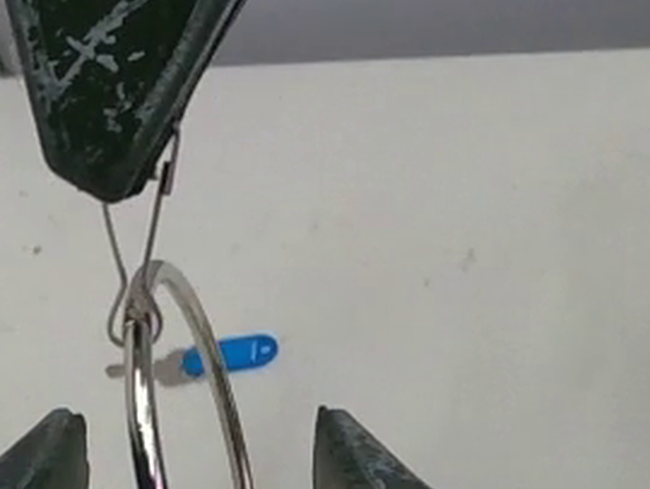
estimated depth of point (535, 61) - 623 mm
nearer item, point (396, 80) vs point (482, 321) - point (482, 321)
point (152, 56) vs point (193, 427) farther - point (193, 427)
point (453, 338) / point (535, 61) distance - 250 mm
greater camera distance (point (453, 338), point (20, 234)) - point (20, 234)
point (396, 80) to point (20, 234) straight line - 269 mm
